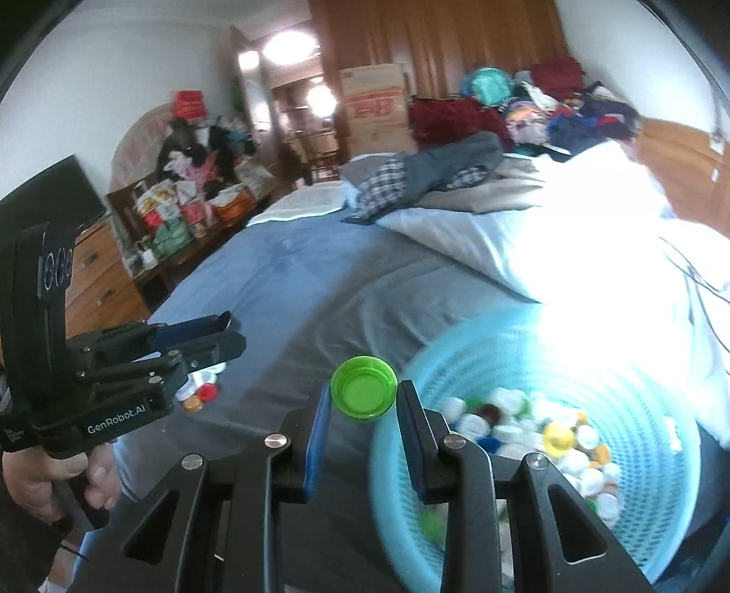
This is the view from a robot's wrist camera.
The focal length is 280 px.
Tell me if the spot at pixel x=263, y=276 is nearer to the camera than 40 centimeters. Yes or no?
Answer: no
How far is it from the spot at pixel x=374, y=168 over to the spot at pixel x=453, y=416? Tell me briefly.
Answer: I'd say 91.1 centimeters.
Give me the depth of the spot at pixel x=374, y=168. Tell me briefly.
Answer: It's roughly 92.5 centimeters from the lens.
Camera-to-spot at pixel x=140, y=353 range? Tell me briefly.
Answer: I'd estimate 14.8 centimeters.
